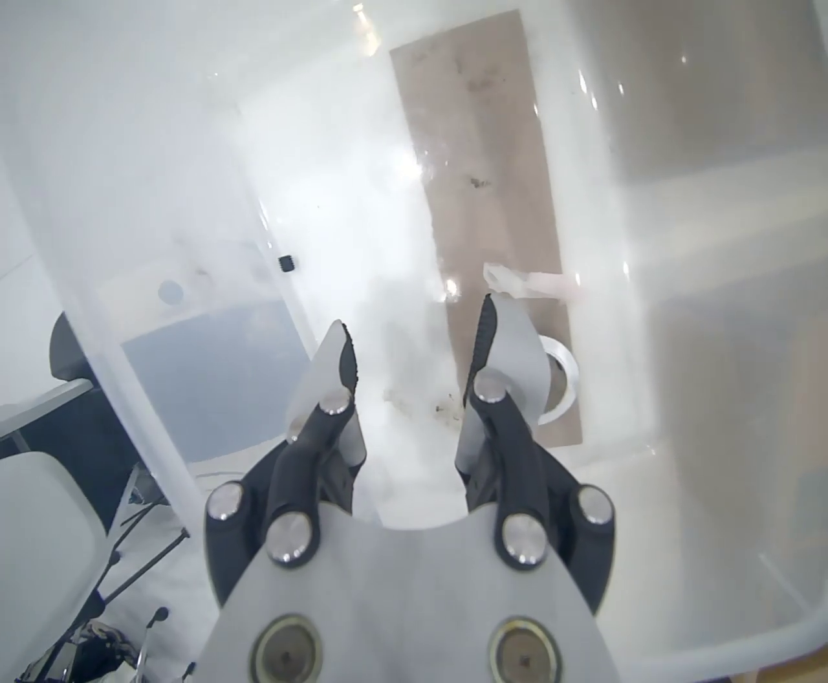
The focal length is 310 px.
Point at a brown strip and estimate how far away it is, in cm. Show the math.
Position in the image: (480, 161)
Edge pixels: (430, 210), (549, 185)
Size in the image = √((549 − 430)² + (210 − 185)²) = 122 px
True size ≈ 5.6 cm
Depth = focal length × true size ÷ size in the image = 310 × 5.6 ÷ 122 = 14.2 cm
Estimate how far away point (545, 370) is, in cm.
9.6
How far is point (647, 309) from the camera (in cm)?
15.0
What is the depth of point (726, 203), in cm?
13.3
